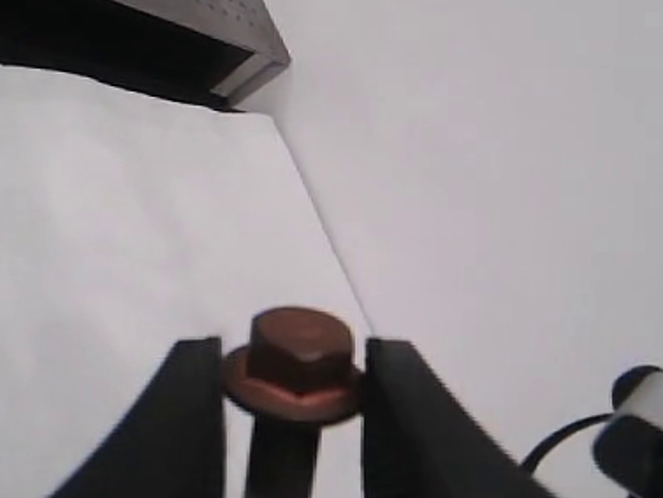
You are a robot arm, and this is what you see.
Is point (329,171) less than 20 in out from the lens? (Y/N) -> N
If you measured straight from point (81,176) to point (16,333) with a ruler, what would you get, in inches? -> 6.2 in
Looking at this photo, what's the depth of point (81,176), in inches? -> 25.0 in
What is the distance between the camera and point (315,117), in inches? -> 36.5 in
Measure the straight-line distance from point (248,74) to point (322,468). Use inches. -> 16.4 in
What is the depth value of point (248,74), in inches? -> 35.8 in
